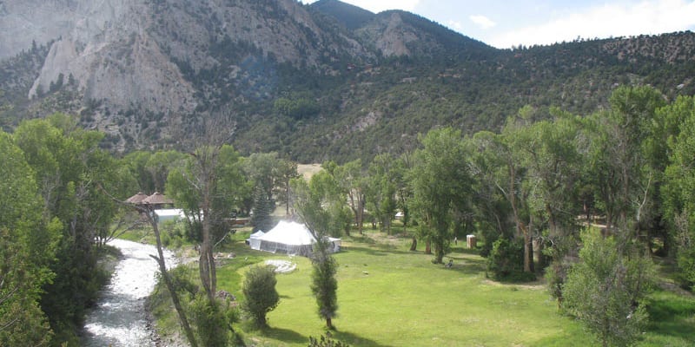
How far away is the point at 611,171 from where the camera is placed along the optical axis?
92.1 ft

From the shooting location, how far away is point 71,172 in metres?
27.4

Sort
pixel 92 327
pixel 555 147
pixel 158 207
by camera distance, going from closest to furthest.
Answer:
pixel 92 327 → pixel 555 147 → pixel 158 207

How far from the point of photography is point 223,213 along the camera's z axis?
42562mm

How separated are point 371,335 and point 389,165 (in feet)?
134

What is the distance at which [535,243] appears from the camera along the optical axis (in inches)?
1419

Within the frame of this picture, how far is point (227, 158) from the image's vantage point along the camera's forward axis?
172ft

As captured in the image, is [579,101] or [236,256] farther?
[579,101]

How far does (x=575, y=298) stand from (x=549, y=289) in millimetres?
8475

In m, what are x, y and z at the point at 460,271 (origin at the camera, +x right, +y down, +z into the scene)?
(7.99, 6.94, 30.80)

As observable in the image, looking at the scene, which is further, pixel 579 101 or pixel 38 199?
pixel 579 101

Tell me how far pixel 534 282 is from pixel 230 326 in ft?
62.4

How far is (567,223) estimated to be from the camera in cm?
2784

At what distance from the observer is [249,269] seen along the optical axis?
20344 millimetres

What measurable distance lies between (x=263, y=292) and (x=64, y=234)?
1406cm

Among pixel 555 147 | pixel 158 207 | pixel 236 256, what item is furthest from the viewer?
pixel 158 207

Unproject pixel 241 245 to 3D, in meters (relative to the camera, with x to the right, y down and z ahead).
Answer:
(-11.19, 7.63, 45.62)

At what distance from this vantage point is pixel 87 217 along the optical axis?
26953 millimetres

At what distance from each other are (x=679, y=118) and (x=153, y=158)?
7149cm

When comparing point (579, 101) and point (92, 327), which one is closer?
point (92, 327)

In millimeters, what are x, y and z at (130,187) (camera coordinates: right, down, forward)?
(-22667, 1499, 45375)

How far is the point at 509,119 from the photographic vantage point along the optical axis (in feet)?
114

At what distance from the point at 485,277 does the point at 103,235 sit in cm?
2926
